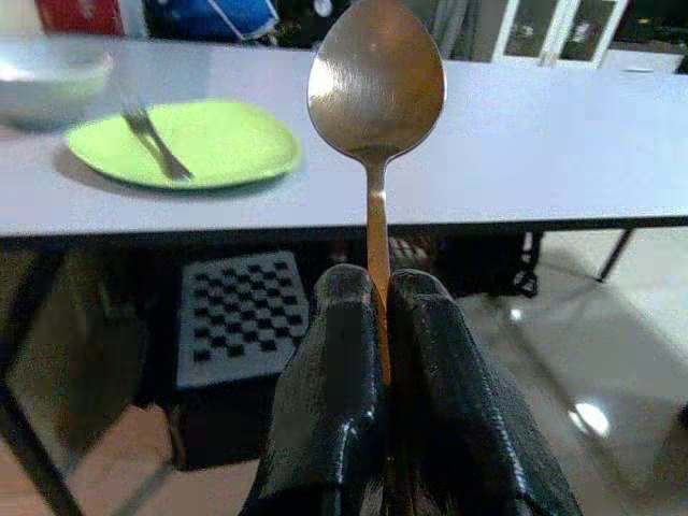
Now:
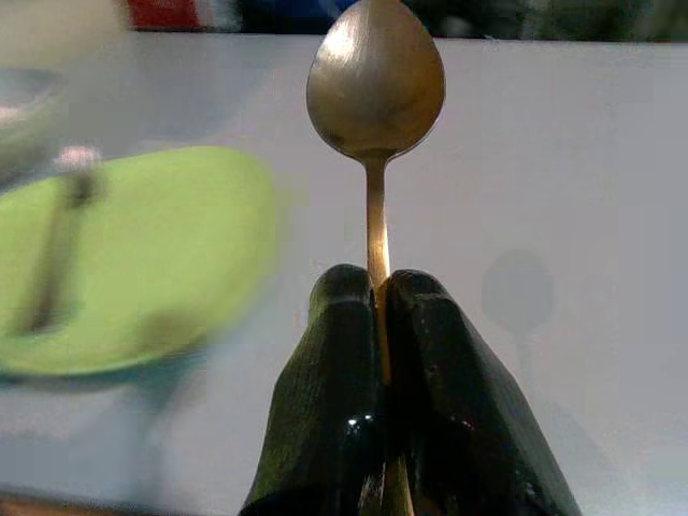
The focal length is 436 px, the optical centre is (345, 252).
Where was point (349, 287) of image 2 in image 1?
on the gripper
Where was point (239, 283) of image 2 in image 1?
[288, 147]
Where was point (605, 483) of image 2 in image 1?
[479, 192]
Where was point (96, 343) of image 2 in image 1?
[227, 172]
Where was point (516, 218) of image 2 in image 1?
hidden
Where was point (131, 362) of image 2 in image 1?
[256, 176]
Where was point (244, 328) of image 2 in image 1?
[301, 165]
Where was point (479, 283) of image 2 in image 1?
hidden
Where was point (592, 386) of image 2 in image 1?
[466, 172]
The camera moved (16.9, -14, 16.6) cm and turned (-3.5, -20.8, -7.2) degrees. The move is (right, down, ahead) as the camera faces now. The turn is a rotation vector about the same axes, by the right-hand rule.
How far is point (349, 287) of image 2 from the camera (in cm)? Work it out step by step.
Match in image 1: it moves with the camera, so can't triangulate
Depth by eye ≈ 8.5 cm
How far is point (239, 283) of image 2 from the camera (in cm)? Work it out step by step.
Match in image 1: (288, 147)
Lens distortion: small
With the camera's turn undone = (288, 147) rotated by (3.5, 20.8, 7.2) degrees = (465, 119)
Shift in x = 465 - 239 = 226 px
Pixels from centre = 465 - 345 = 120 px
Depth = (focal length × move right - pixels from centre × move ahead) / shift = (436 × 16.9 - 120 × 16.6) / 226 = (7368.4 - 1992) / 226 = 5376.4 / 226 = 23.8 cm
